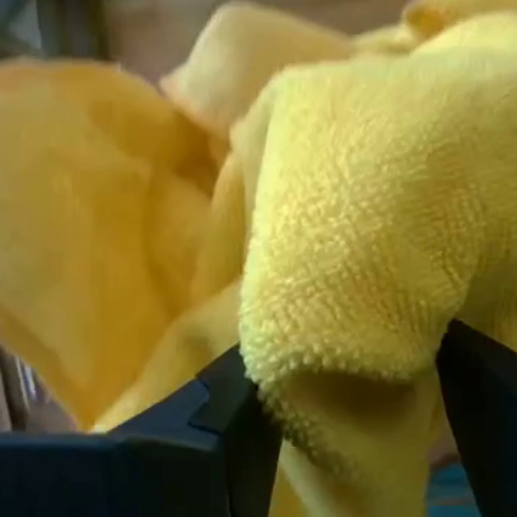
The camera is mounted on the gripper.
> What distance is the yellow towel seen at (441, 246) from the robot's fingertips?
3.5 centimeters
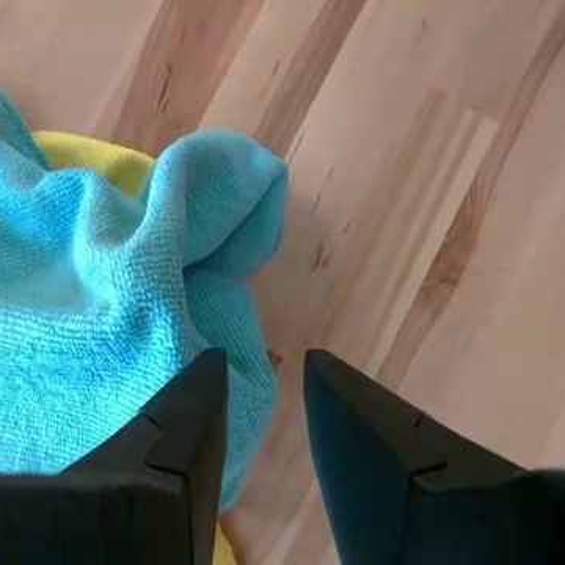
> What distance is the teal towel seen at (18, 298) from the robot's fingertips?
9.8 centimeters
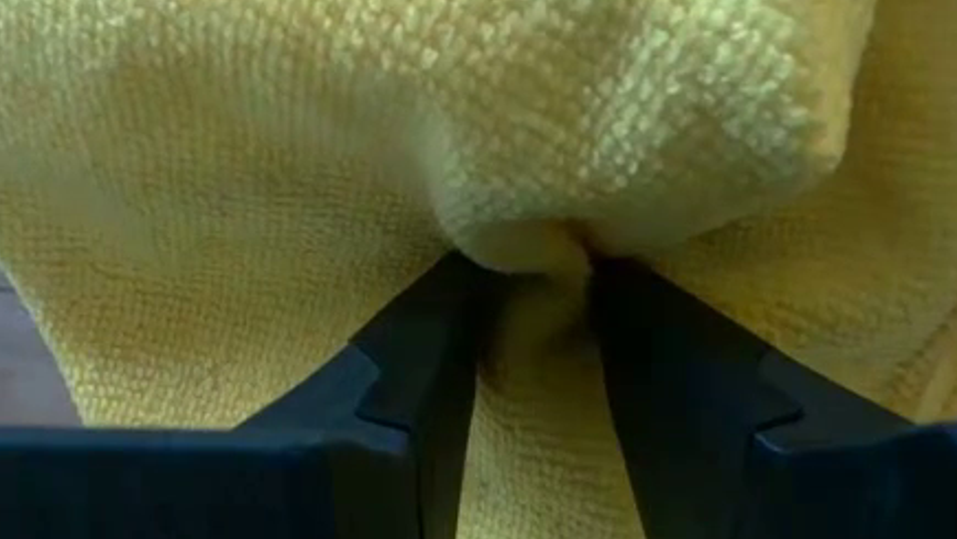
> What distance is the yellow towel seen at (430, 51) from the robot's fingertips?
4.8 centimeters
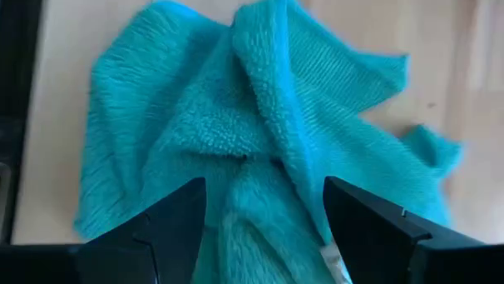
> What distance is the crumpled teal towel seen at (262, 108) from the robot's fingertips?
3.2 centimeters
